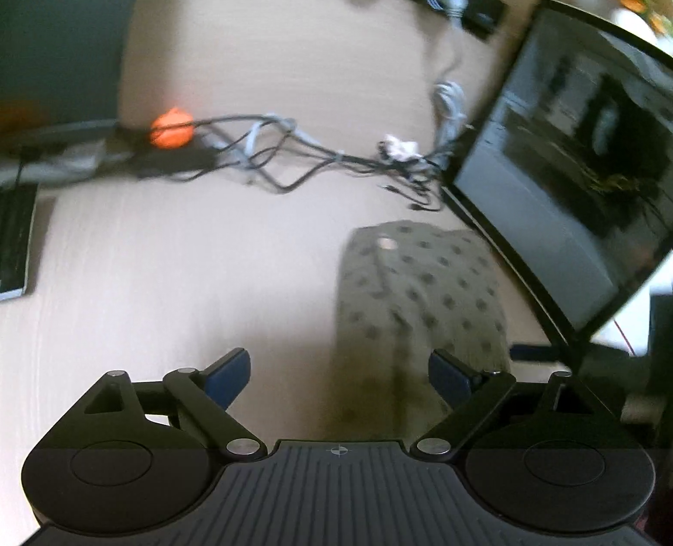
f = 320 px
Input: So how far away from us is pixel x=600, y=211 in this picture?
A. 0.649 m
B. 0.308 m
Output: B
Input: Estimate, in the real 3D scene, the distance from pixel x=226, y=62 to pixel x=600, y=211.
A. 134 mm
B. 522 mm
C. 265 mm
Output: B
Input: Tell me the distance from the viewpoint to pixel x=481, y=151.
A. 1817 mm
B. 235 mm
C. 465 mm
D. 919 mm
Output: C
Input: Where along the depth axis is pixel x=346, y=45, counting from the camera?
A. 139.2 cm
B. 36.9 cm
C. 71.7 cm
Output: B
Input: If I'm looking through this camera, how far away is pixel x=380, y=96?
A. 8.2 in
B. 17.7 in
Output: B
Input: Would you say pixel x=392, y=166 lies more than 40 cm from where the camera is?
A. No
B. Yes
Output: B
